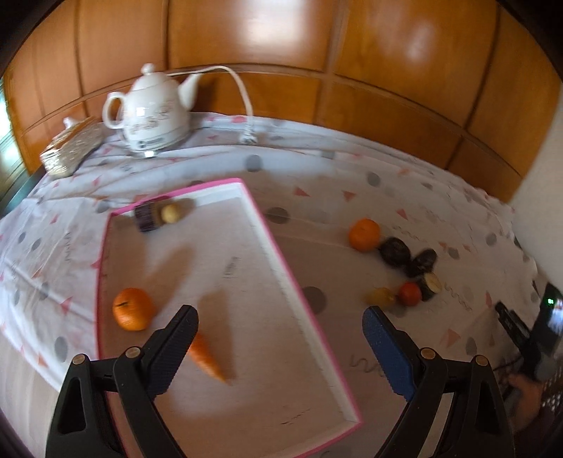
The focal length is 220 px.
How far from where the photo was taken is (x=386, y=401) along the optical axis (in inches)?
5.74

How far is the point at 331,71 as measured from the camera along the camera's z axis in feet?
1.118

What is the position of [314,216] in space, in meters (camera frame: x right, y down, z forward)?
(0.047, -0.039, 0.287)

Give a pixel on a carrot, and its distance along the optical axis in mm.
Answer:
(208, 358), 150 mm

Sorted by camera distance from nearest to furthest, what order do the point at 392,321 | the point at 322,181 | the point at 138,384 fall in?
1. the point at 138,384
2. the point at 392,321
3. the point at 322,181

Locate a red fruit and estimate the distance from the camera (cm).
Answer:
(409, 293), 20.7 cm

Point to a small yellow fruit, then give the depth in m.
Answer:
[170, 213], 0.235 m

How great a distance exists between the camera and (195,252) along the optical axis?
0.739ft

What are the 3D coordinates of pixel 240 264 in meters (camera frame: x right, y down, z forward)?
(-0.041, 0.019, 0.223)

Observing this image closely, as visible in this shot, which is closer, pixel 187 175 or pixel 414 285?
pixel 414 285

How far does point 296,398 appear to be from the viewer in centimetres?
14.6

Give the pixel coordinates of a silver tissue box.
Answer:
(70, 148)

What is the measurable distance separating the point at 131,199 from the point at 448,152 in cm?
72.1

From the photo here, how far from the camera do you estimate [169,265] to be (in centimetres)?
21.2

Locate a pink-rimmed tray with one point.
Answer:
(243, 294)

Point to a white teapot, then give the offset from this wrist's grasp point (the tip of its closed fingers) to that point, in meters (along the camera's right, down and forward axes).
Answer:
(155, 113), offset (-0.233, -0.283, 0.169)

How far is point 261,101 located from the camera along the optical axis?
41.4cm

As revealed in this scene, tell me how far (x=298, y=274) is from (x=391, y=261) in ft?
0.397

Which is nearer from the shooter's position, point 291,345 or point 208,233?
point 291,345

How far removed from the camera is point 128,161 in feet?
1.117

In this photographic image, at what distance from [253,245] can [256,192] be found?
9.7 centimetres

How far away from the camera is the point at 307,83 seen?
1.214 ft

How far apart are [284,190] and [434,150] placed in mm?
443
